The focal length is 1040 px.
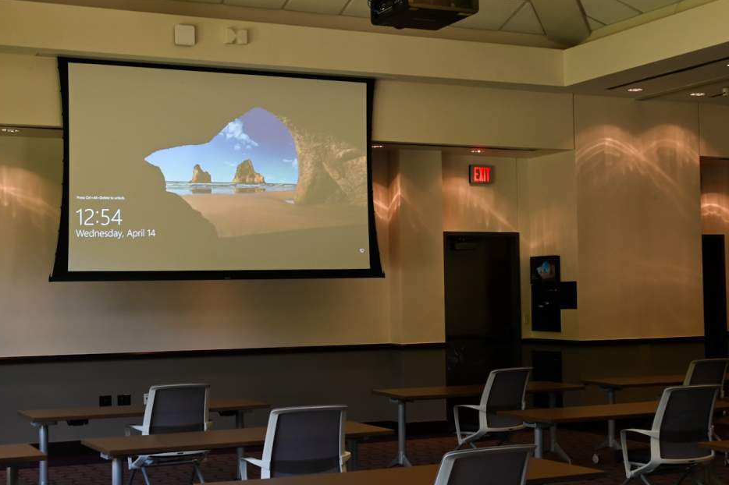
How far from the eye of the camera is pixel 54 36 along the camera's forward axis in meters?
8.45

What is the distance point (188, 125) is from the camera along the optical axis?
9.11 m

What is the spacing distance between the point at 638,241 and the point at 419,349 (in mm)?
2662

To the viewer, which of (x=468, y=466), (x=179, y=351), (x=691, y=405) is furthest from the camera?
(x=179, y=351)

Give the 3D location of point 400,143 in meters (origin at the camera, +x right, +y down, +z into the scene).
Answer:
(0.35, -0.96, 10.16)

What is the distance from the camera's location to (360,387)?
36.4 ft

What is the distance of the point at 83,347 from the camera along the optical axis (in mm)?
9938

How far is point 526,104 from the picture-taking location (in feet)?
35.2

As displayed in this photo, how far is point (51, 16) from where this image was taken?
27.7ft

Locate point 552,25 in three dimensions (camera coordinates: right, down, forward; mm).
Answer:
(1876, -2163, 10358)

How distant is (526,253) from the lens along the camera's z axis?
1187cm

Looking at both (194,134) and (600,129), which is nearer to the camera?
(194,134)

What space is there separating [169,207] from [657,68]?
466 centimetres

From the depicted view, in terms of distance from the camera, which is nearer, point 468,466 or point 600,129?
point 468,466

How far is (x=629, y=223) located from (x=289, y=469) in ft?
22.2

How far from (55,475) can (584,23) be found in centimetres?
647

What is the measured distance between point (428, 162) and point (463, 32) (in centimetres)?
161

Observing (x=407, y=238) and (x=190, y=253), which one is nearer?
(x=190, y=253)

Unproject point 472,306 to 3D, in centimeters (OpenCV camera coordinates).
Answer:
(124, 73, 1193)

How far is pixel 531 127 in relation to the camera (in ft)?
35.2

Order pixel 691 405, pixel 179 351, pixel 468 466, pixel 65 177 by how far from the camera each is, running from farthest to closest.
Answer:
pixel 179 351
pixel 65 177
pixel 691 405
pixel 468 466

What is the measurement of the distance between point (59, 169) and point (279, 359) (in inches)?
113

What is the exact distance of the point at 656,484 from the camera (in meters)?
8.23
